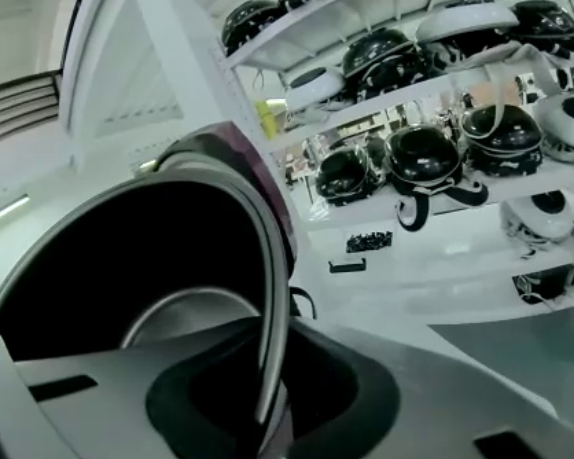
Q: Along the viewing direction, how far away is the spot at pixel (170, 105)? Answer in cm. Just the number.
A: 297.2
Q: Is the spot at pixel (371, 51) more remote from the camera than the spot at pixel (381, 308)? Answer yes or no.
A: No
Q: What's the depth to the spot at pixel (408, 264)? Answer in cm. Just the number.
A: 106.0
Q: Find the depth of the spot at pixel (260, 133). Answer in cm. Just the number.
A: 88.9
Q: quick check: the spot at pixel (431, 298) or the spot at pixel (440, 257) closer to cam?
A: spot at pixel (431, 298)
